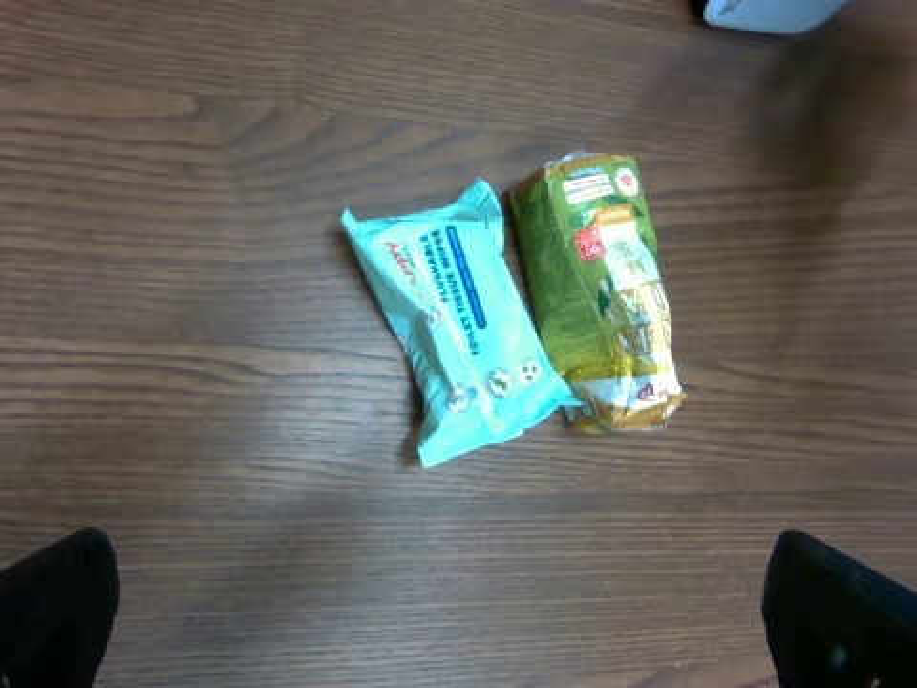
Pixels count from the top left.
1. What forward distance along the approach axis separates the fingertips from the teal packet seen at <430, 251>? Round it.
Around 8 inches to go.
